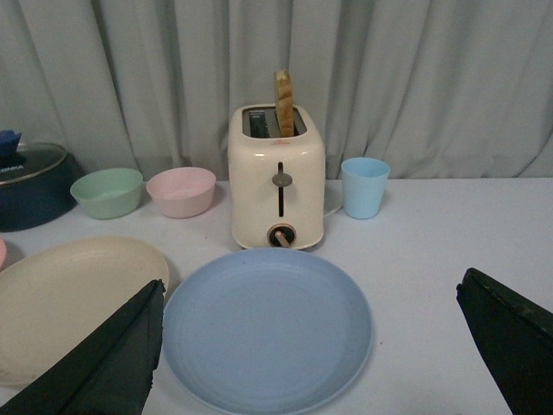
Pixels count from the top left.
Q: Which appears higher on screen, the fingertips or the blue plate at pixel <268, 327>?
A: the fingertips
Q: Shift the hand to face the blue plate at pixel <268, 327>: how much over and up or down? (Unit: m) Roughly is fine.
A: left by 0.01, then down by 0.26
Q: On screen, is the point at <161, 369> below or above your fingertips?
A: below
